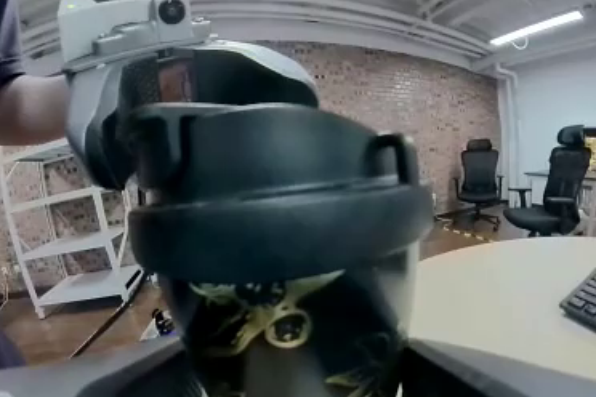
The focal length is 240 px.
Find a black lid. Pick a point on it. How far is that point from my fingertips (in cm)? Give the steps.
Where the fingertips would meet: pixel (285, 337), depth: about 10.7 cm
Black lid: pixel (260, 192), depth: about 4.7 cm
Ahead = object depth - fingertip depth = 4.7 - 10.7 = -6.0 cm
Right of the fingertips: about -0.1 cm
Down from the fingertips: about -5.9 cm
Straight-line distance = sqrt(ahead^2 + right^2 + down^2) = sqrt((-6.0)^2 + (-0.1)^2 + (-5.9)^2) = 8.4 cm
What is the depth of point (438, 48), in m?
2.73
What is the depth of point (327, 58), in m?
2.43
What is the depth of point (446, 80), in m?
2.94
